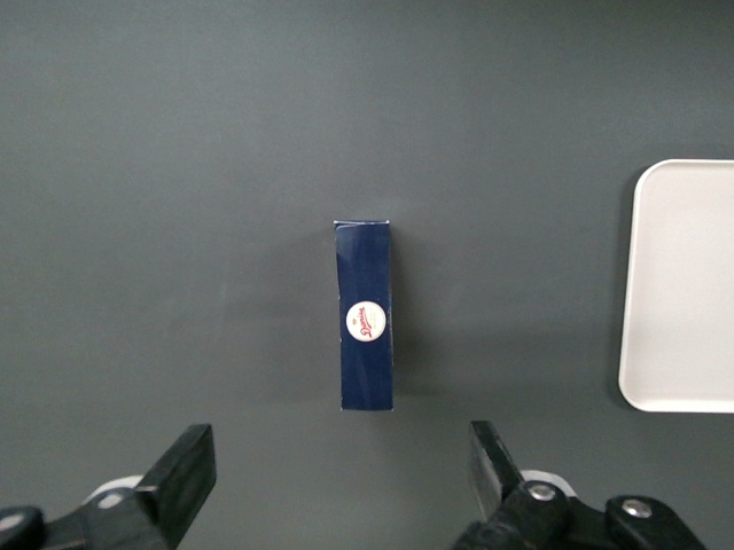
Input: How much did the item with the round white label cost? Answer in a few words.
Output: Can't tell from the photo.
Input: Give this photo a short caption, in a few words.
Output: Blue box between gripper and tray
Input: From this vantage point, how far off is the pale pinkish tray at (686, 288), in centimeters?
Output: 46.5
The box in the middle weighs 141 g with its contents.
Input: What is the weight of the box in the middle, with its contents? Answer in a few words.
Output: 141 g
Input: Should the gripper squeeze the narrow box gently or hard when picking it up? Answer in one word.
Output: Gently
